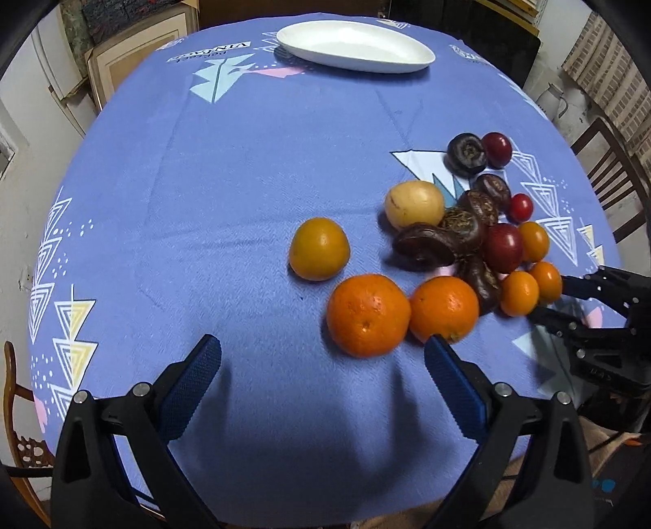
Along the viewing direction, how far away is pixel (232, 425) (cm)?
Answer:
~12.4 cm
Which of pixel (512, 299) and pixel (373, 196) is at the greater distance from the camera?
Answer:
pixel (373, 196)
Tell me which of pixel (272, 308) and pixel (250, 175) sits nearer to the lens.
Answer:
pixel (272, 308)
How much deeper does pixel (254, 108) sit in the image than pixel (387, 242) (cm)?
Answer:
~4.8 cm
